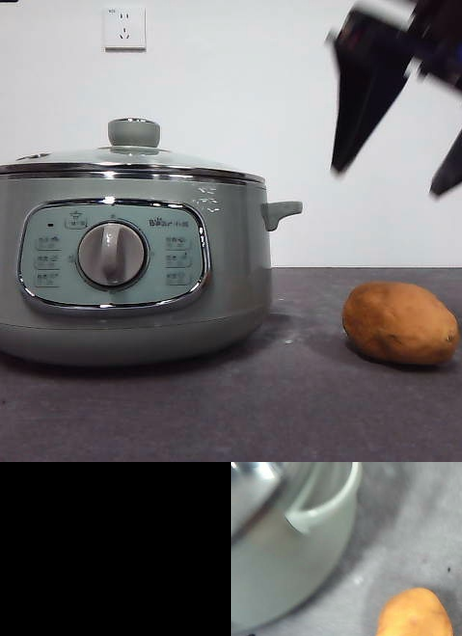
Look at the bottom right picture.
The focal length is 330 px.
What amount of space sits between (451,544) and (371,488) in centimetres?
10.7

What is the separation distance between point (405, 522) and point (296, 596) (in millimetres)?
130

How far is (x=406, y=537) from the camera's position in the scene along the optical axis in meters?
0.328

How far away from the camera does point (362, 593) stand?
31.6 cm

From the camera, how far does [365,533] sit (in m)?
0.342

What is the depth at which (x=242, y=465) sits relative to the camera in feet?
1.274

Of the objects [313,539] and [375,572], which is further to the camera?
[375,572]

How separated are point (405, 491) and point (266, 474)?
0.156 metres

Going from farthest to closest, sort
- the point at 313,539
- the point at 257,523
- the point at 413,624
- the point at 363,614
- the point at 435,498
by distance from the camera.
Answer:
the point at 435,498
the point at 363,614
the point at 313,539
the point at 413,624
the point at 257,523

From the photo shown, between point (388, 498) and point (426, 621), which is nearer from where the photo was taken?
point (426, 621)

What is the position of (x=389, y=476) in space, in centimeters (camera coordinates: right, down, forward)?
(4.6, -7.7, 36.2)

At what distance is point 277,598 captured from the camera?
0.276m

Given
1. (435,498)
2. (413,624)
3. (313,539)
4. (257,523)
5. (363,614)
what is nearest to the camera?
(257,523)

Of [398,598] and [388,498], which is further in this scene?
[388,498]

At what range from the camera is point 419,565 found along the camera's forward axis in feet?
1.021

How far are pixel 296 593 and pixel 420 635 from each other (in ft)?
0.374

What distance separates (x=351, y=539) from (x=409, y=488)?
0.081 meters

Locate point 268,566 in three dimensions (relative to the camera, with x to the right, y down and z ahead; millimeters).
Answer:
(-55, 13, 241)

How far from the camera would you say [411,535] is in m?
0.327

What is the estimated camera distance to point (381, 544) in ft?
1.090

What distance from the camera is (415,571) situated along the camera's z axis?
310 millimetres

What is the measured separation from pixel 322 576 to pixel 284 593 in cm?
4.0

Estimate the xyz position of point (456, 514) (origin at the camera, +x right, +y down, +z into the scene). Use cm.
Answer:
(10.7, -3.4, 32.2)
